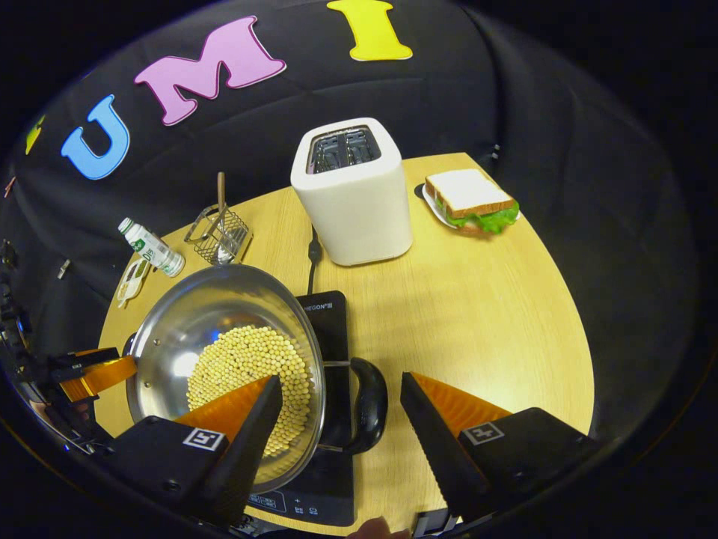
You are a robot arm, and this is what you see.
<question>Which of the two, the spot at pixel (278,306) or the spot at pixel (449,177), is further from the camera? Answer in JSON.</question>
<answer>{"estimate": "spot at pixel (449,177)"}</answer>
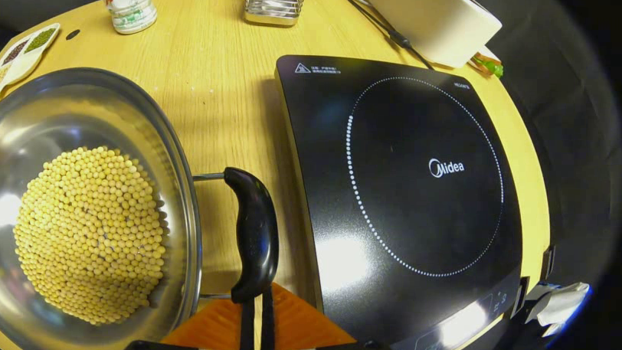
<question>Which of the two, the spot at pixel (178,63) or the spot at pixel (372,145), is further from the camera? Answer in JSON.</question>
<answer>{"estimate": "spot at pixel (178,63)"}</answer>
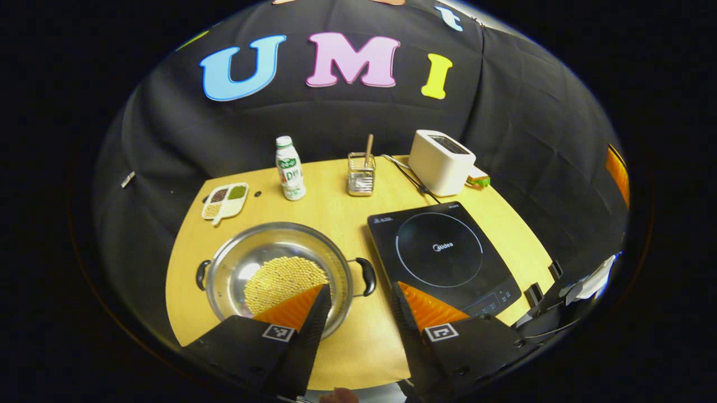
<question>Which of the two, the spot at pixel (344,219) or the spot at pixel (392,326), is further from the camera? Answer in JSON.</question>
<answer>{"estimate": "spot at pixel (344,219)"}</answer>
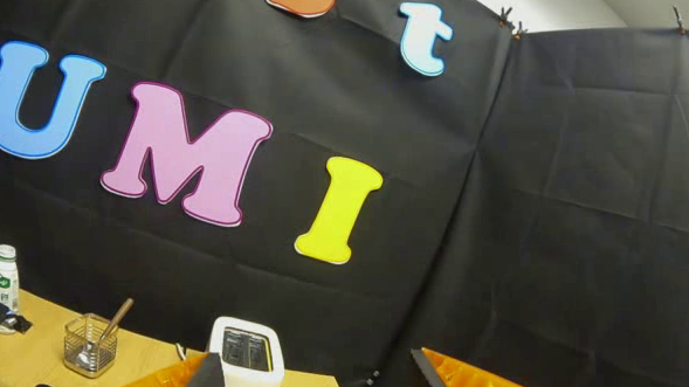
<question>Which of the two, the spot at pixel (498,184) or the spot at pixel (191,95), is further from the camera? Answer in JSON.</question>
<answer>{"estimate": "spot at pixel (498,184)"}</answer>
